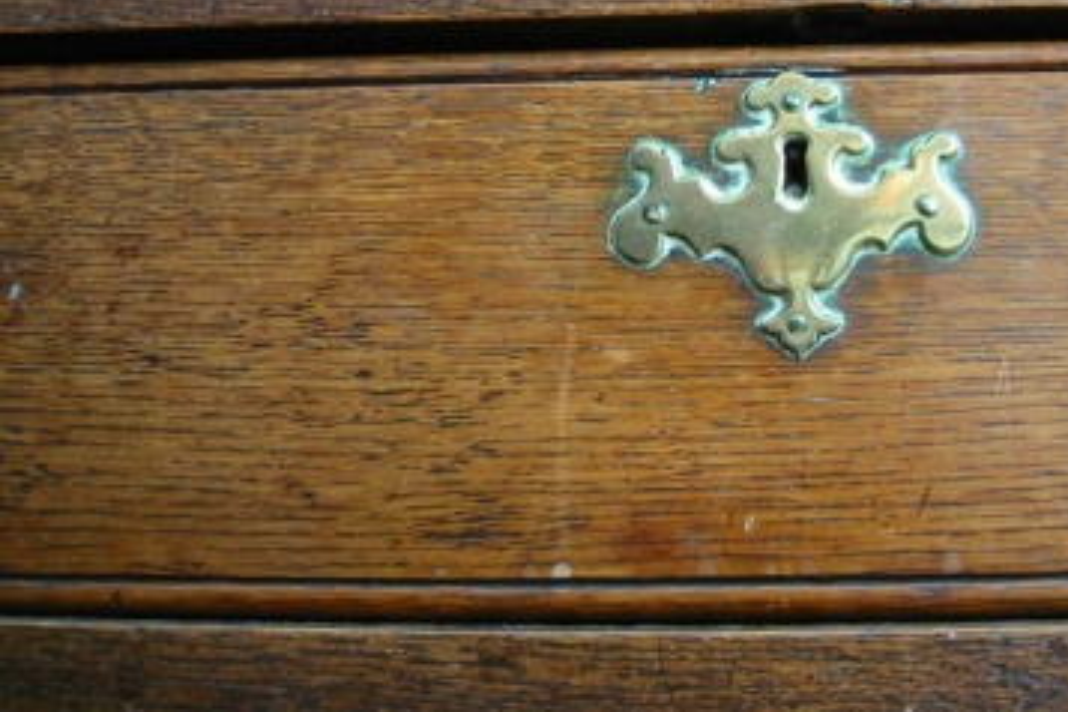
Would the decorative brass hardware at column 794, row 204 make it through a 20 cm-wide passage?
yes

